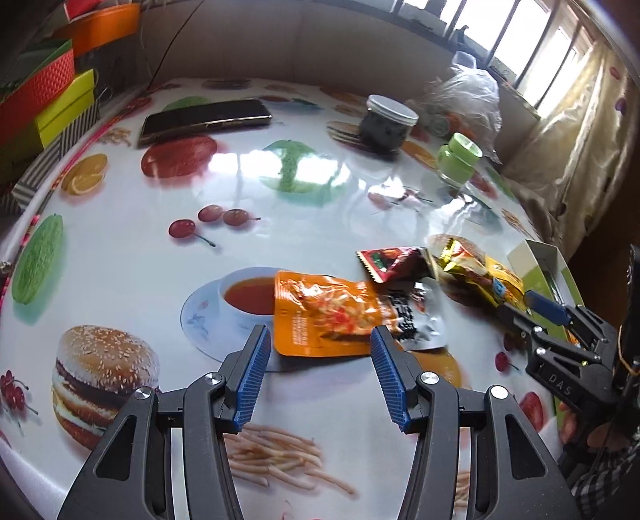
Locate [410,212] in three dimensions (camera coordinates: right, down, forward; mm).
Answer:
(93, -57, 230)

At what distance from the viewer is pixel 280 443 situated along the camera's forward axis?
0.11 metres

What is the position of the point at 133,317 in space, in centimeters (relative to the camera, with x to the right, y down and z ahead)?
(-11.3, 2.9, 11.7)

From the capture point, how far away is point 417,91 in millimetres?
429

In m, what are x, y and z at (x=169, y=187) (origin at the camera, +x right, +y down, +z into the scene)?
(-0.127, -0.070, 0.175)

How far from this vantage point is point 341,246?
0.602 ft

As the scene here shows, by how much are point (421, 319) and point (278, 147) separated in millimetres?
215

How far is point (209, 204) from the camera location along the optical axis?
6.89 inches

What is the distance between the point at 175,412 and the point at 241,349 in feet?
0.21

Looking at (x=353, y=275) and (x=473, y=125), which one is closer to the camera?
(x=353, y=275)

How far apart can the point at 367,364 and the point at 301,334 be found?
45mm

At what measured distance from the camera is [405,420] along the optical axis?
0.06 metres

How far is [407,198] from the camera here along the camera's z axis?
24.2 cm

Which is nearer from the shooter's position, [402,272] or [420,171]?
[402,272]

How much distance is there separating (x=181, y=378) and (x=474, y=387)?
201 millimetres

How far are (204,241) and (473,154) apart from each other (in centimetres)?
32.4

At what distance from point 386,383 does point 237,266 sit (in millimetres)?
114

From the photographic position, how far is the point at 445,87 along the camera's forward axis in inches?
12.91

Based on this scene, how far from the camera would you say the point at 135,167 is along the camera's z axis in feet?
0.59

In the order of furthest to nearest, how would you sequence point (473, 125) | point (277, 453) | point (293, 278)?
point (473, 125) > point (293, 278) > point (277, 453)

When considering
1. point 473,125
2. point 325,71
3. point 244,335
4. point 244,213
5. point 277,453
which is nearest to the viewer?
point 277,453

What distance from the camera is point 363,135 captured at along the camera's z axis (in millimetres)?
286

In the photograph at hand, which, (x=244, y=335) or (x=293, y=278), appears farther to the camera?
(x=293, y=278)
